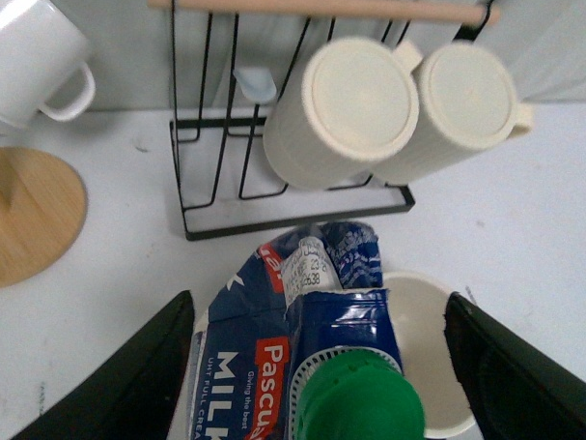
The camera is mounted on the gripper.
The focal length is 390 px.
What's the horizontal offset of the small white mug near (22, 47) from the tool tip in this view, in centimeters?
Roughly 14.1cm left for the small white mug near (22, 47).
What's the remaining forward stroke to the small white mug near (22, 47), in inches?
It's 5.4in.
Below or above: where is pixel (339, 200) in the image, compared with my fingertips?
In the image, pixel (339, 200) is above the fingertips.
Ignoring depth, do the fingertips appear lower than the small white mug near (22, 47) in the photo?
Yes.
